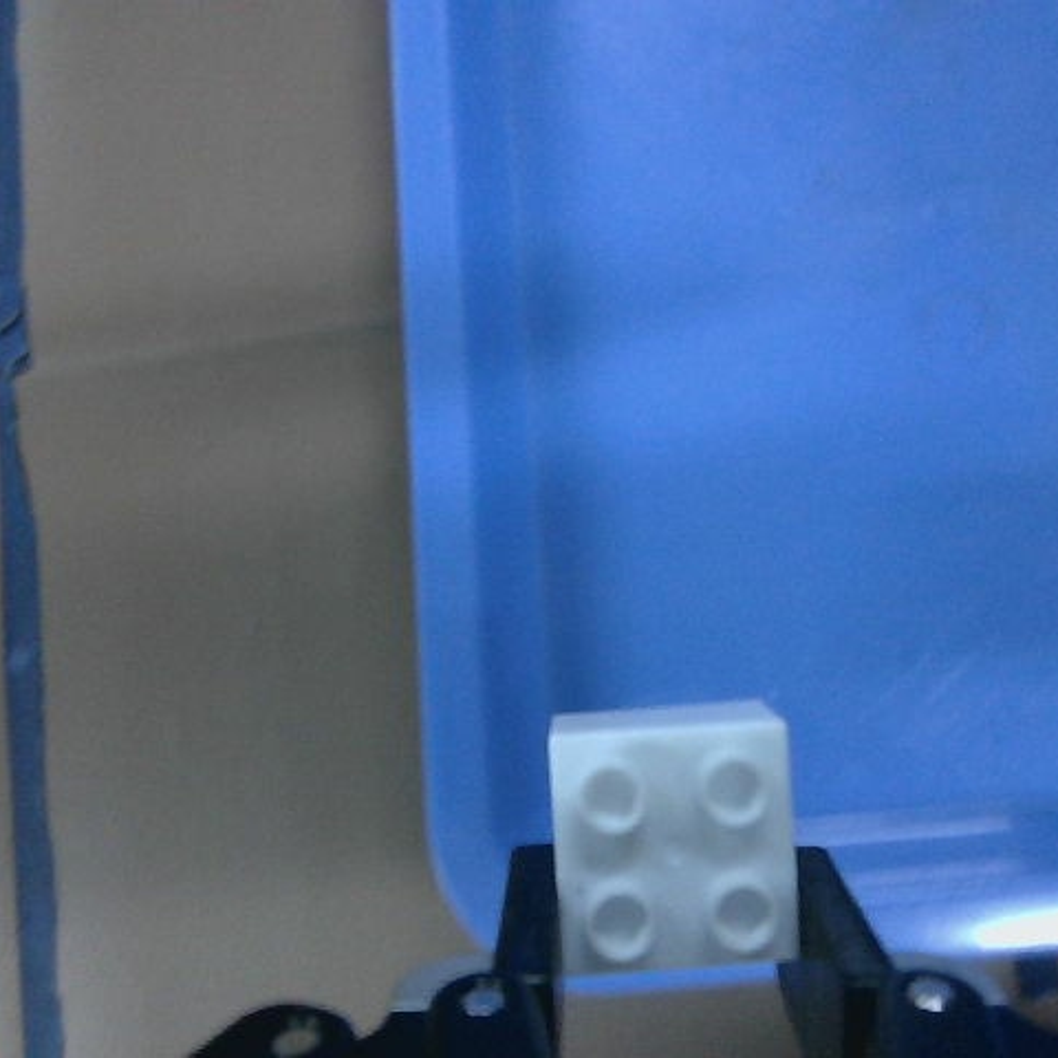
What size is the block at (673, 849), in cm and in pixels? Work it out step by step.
Real size ≈ 3.3 cm
Opposite edges: (664, 709), (682, 966)
Size in pixels = √((682 − 664)² + (966 − 709)²) = 258 px
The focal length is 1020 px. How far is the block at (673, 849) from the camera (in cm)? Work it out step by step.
Depth = focal length × real size ÷ size in pixels = 1020 × 3.3 ÷ 258 = 13.0 cm
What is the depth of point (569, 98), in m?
0.26
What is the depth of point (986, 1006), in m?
0.11
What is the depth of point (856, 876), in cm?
22.9
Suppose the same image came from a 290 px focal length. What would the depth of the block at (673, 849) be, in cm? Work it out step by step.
Depth = focal length × real size ÷ size in pixels = 290 × 3.3 ÷ 258 = 3.7 cm
